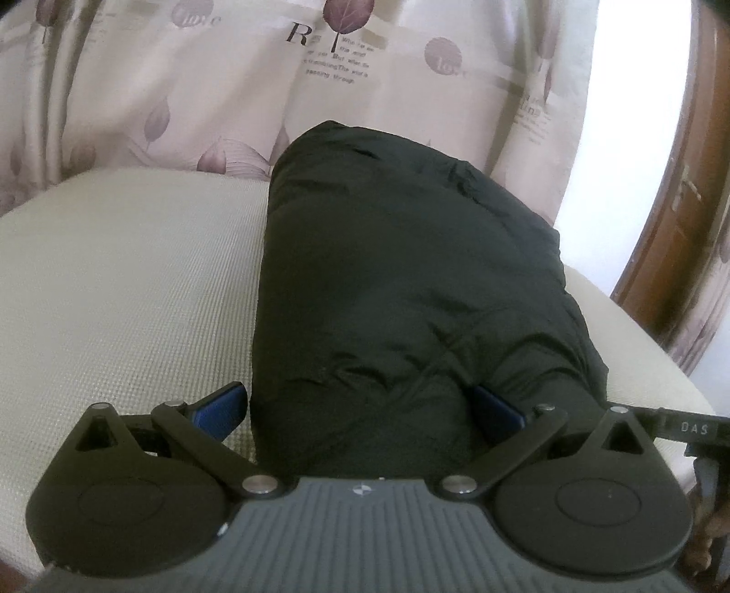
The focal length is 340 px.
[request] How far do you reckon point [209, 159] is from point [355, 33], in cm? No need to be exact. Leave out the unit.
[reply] 37
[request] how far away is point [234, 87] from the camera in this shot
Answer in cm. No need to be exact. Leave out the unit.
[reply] 52
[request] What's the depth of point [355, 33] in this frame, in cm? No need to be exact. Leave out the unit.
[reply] 44
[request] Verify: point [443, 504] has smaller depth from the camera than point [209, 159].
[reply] Yes.
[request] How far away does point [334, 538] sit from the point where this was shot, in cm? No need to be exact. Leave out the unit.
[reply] 5
